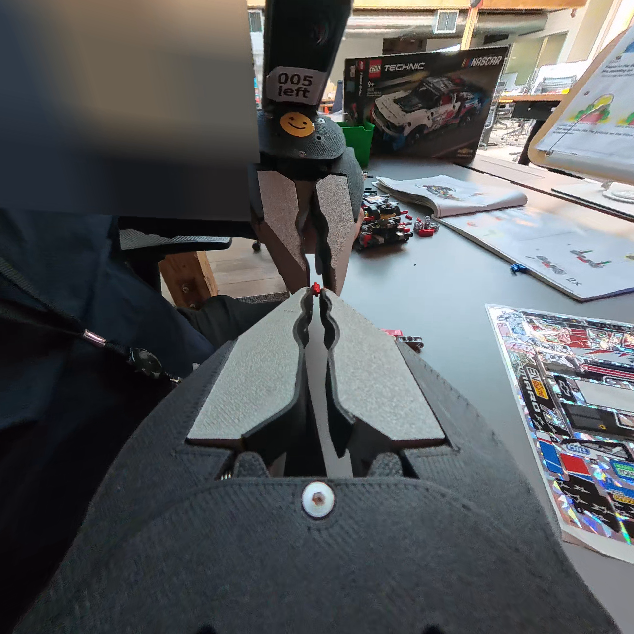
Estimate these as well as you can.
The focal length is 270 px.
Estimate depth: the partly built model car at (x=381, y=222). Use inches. 14.8 inches
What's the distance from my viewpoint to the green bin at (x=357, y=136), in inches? 30.1 inches
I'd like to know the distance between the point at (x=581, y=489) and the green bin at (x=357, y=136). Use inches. 34.3 inches
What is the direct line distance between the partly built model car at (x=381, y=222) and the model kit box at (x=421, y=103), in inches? 29.6 inches
